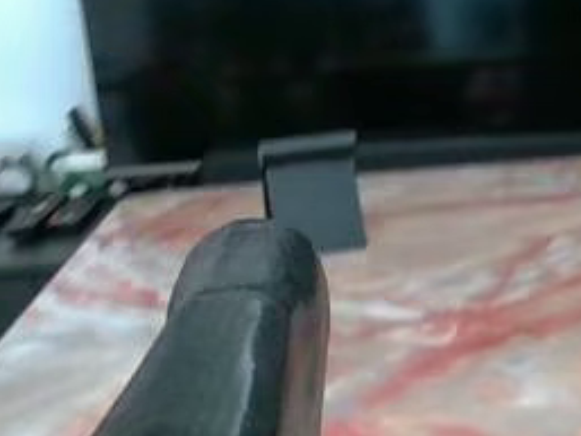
[request] Distance of pixel x=308, y=281 from the lens?
[reply] 8.6 cm
[request] distance camera pixel x=120, y=236
[reply] 76.8 cm
[request] need distance pixel x=439, y=256 to pixel x=308, y=281
[reply] 54.9 cm
[request] From the camera's point of view, is pixel x=439, y=256 or pixel x=566, y=425 farther away?
[reply] Pixel x=439, y=256
